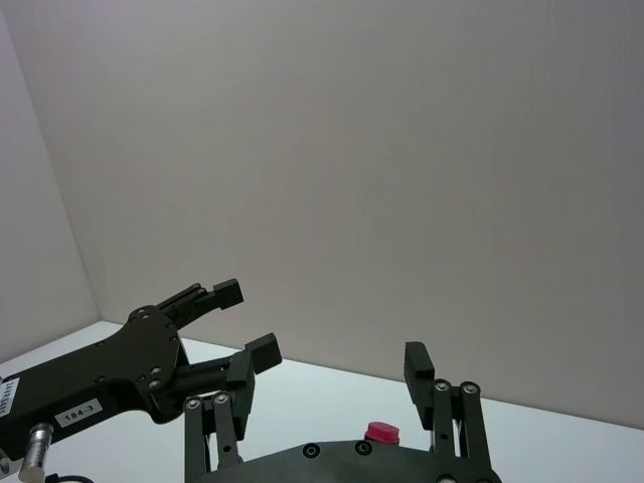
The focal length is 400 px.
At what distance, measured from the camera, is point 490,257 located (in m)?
0.36

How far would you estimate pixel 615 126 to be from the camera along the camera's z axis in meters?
0.28

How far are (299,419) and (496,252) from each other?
265 millimetres

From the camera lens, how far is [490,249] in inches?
13.91

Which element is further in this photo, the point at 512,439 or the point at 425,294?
the point at 425,294

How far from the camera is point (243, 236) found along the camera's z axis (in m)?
0.53

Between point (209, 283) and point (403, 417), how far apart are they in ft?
1.11

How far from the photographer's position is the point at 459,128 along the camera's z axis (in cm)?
33.8

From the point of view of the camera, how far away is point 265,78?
43.0 centimetres

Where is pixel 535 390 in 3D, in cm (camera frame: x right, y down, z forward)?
(20.2, 13.9, 36.7)

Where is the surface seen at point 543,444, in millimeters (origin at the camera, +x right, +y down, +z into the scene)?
(189, 171, 331)

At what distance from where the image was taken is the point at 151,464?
39.8 cm

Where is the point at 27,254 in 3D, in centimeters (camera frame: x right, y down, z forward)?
(-54.1, 2.3, 72.8)

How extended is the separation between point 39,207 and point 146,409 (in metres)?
0.70

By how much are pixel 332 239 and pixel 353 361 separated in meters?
0.15

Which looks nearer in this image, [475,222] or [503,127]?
[503,127]

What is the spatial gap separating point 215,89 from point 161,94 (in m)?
0.11

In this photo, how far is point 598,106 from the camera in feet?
0.92

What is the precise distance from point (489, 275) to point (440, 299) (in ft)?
0.18

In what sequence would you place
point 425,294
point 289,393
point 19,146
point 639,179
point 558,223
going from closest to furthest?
point 639,179 → point 558,223 → point 425,294 → point 289,393 → point 19,146

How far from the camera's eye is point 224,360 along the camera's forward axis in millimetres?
217

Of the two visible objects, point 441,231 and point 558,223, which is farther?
point 441,231

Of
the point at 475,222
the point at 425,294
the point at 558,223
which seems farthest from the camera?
the point at 425,294
